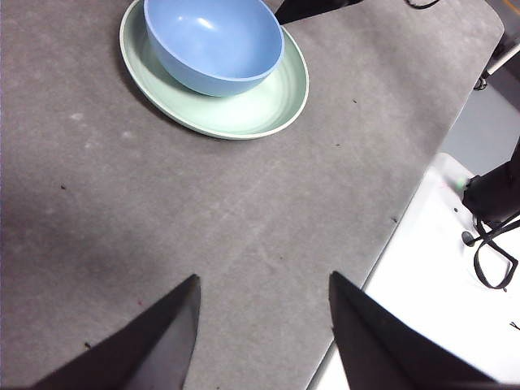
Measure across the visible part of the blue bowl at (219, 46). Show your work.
Real size ≈ 13.2 cm
Opposite edges: (153, 48), (283, 48)
Size in pixels = 283 - 153 = 130 px
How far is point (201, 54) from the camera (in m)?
0.408
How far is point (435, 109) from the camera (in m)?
0.537
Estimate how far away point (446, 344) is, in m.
0.373
